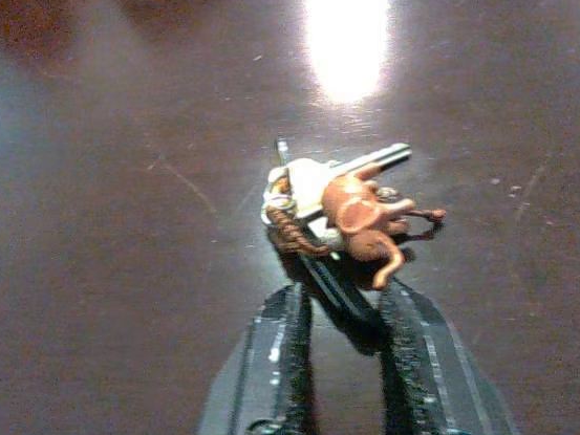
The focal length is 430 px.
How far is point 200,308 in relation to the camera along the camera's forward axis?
0.124 metres

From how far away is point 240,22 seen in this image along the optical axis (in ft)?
0.660

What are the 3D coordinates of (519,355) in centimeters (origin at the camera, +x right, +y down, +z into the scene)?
(5.6, 3.4, 10.5)

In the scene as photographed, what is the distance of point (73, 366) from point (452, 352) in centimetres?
10.1

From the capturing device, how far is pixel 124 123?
0.176 m

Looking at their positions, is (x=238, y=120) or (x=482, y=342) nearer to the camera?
(x=482, y=342)

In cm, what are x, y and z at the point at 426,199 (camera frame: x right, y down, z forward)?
(4.2, -0.6, 13.4)

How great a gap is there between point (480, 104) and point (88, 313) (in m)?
0.148

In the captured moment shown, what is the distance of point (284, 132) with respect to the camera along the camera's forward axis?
6.26 inches

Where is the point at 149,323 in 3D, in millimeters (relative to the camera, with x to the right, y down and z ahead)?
(-41, 31, 123)

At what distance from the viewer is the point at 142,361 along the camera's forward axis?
11.7 centimetres

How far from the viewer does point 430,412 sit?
2.77 inches

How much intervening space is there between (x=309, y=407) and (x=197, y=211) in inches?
2.87

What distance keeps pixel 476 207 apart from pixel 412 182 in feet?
0.067

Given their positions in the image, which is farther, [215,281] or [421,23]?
[421,23]

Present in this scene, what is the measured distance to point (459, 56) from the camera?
16.6 cm

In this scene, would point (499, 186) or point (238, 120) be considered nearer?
point (499, 186)

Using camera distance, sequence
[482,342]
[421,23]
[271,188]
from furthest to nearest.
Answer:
[421,23] > [271,188] > [482,342]

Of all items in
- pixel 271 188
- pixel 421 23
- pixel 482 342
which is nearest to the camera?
pixel 482 342

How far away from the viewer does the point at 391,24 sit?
0.601 ft

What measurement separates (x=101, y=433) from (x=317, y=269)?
7.2 cm

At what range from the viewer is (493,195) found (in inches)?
5.15

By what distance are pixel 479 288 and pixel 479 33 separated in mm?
111
